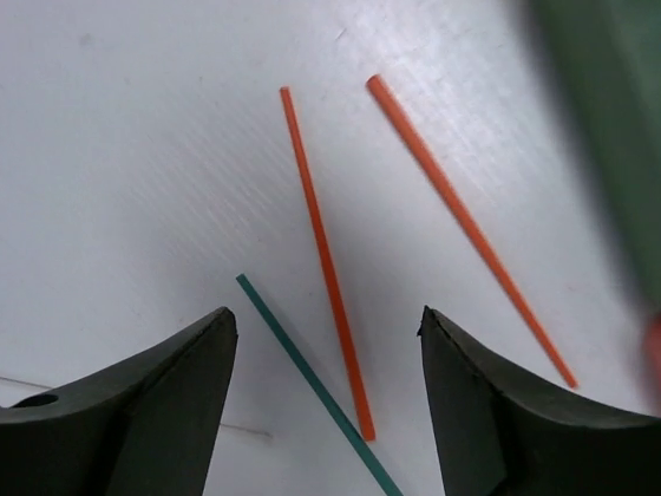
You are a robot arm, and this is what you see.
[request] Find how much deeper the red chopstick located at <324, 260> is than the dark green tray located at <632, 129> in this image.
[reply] Around 6.5 centimeters
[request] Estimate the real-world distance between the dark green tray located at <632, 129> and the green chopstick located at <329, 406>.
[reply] Around 19.3 centimeters
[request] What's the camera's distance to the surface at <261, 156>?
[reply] Around 23.0 centimeters
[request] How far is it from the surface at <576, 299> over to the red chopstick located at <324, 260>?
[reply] Around 13.1 centimeters
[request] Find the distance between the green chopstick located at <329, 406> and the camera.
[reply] Around 25.1 centimeters
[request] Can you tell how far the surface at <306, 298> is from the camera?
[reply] Around 24.2 centimeters
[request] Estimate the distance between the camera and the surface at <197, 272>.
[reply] Around 24.5 centimeters
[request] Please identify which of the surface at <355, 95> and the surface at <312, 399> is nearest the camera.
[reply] The surface at <355, 95>
